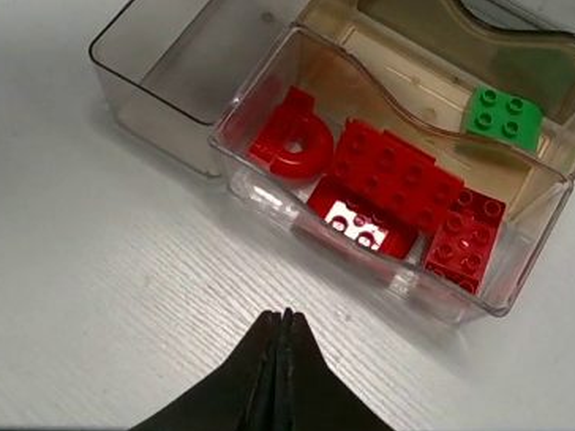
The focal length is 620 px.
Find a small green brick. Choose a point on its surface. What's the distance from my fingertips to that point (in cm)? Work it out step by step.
Where the fingertips would meet: at (282, 327), depth: about 14.9 cm
Small green brick: at (509, 119), depth: about 35.6 cm
Ahead = object depth - fingertip depth = 35.6 - 14.9 = 20.7 cm
Right of the fingertips: about 12.2 cm
Down from the fingertips: about -9.7 cm
Distance = sqrt(ahead^2 + right^2 + down^2) = sqrt(20.7^2 + 12.2^2 + (-9.7)^2) = 25.9 cm
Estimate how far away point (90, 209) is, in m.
0.337
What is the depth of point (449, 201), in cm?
30.8
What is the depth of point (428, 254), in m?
0.323
